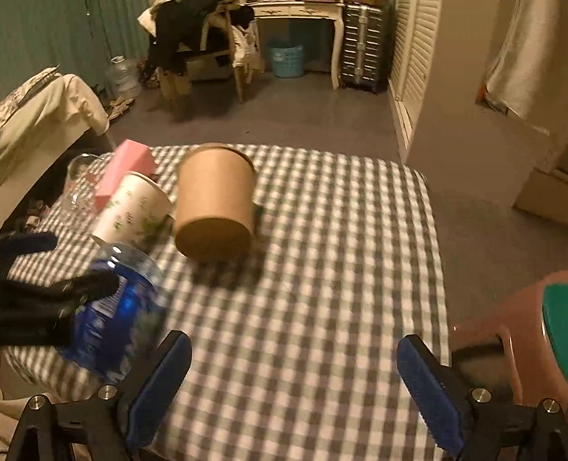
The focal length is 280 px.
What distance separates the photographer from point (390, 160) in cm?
130.6

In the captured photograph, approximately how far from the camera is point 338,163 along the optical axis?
37.5cm

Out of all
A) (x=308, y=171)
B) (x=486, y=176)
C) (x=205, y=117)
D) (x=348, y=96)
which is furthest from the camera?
(x=348, y=96)

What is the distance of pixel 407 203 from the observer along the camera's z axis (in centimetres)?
32.1

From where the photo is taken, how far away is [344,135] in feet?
4.81

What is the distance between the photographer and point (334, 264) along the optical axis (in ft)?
0.87

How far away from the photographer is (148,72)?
158.2cm

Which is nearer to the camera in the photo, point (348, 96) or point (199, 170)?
point (199, 170)

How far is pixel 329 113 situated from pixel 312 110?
11.5 cm

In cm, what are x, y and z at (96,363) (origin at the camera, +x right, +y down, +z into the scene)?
(-14.3, 9.5, 15.9)

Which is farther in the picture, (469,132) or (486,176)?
(486,176)

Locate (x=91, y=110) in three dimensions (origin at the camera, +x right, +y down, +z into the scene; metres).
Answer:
(-1.060, -0.689, 1.178)

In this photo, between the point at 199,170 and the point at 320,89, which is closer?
the point at 199,170

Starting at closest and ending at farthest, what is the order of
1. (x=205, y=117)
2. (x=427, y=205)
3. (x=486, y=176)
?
(x=427, y=205) < (x=486, y=176) < (x=205, y=117)

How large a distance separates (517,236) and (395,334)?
1207mm

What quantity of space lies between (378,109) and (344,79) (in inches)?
16.85

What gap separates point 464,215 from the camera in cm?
103.9

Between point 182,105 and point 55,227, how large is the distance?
1.87 m

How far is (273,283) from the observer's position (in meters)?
0.26

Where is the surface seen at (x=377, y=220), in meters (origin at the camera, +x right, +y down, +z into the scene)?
(0.104, -0.013, 0.302)

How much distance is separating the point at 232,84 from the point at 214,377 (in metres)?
2.36

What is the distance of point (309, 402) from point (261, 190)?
9.61 inches

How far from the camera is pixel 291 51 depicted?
197.5cm
